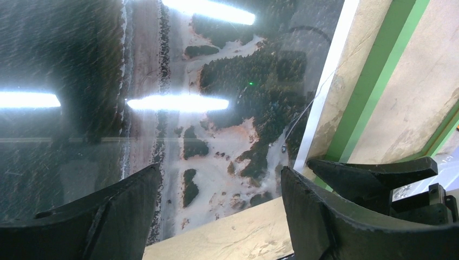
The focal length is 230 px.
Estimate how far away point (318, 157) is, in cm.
29.7
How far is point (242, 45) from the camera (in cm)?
15.6
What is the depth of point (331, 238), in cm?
7.5
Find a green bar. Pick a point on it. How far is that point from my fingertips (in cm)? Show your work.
Where the fingertips would meet: at (220, 170), depth ≈ 14.8 cm
Green bar: at (389, 35), depth ≈ 21.2 cm
Forward = object depth - fingertip depth = 21.2 - 14.8 = 6.4 cm
Right of the fingertips ≈ 15.2 cm
Down from the fingertips ≈ -11.3 cm
Distance = √(forward² + right² + down²) = √(6.4² + 15.2² + (-11.3)²) = 20.0 cm
